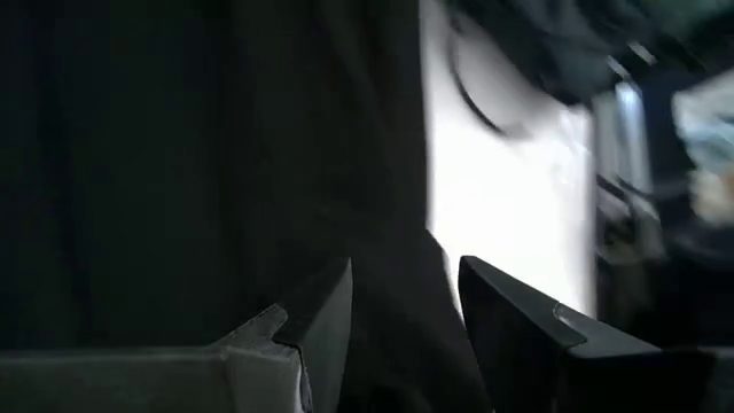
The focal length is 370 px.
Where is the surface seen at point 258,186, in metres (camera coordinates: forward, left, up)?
(0.224, 0.067, 0.014)

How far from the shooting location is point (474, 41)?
35.4cm

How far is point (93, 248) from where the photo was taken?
0.590 ft

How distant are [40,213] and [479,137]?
0.31 meters

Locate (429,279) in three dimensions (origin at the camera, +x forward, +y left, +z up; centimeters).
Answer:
(26.8, -4.3, -5.0)

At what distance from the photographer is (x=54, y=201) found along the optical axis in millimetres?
176

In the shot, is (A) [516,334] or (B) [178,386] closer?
(B) [178,386]

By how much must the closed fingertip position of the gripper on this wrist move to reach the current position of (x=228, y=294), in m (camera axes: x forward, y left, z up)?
(0.096, 0.089, -0.028)

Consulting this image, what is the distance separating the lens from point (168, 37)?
21.5cm

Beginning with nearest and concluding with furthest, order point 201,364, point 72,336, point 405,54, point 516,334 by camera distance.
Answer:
point 201,364, point 516,334, point 72,336, point 405,54

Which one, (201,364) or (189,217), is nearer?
(201,364)

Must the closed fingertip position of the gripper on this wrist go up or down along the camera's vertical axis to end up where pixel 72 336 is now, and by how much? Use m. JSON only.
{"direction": "down", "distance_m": 0.039}

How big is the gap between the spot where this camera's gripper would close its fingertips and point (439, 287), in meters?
0.17

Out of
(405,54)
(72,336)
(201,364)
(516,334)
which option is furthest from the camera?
(405,54)

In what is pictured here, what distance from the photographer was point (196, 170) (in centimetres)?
20.9

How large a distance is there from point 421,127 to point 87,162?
8.57 inches

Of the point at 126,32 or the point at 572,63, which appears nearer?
the point at 126,32

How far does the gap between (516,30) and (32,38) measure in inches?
13.98

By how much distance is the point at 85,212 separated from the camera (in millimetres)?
180

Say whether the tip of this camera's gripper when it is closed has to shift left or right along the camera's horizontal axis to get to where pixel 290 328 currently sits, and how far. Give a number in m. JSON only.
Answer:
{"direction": "left", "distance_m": 0.024}

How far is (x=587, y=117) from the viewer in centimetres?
42.5

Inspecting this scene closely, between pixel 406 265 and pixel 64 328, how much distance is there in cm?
19.1

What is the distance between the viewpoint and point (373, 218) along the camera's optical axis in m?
0.26

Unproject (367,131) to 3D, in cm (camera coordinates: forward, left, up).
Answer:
(27.0, 0.2, 5.7)

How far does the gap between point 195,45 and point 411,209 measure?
17.5cm

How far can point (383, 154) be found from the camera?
0.27m

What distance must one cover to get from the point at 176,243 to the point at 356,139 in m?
0.13
